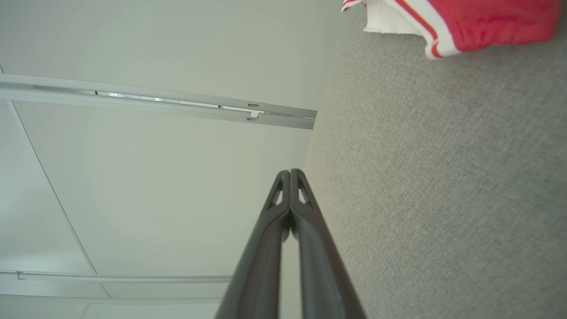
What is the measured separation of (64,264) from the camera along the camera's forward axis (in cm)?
84.5

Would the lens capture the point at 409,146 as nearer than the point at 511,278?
No

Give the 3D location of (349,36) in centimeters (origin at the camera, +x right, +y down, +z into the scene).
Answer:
(9.5, -17.7, 31.4)

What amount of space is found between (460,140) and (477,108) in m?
0.021

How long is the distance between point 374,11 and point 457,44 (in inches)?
4.56

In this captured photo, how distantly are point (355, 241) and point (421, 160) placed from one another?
0.122 m

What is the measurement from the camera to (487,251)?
0.388ft

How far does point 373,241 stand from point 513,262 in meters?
0.115

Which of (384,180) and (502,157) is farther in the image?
(384,180)

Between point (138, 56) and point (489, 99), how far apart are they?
2.173 ft

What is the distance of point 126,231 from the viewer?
0.769 m

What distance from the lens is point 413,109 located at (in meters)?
0.178

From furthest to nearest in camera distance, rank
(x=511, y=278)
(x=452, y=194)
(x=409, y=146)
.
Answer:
1. (x=409, y=146)
2. (x=452, y=194)
3. (x=511, y=278)

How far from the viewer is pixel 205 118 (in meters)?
0.623

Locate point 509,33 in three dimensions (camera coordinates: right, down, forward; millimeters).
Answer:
(104, -58, 95)

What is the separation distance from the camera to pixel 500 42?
99 millimetres

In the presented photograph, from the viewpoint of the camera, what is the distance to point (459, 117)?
0.139m

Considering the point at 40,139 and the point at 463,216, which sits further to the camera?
the point at 40,139

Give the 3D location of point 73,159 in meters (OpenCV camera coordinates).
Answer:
(-0.626, 0.005, 0.628)

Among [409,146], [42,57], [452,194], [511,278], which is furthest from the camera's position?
[42,57]

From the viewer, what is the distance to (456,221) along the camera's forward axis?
13.6cm

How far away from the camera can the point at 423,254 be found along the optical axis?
0.158 m

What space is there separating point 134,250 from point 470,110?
1040 millimetres
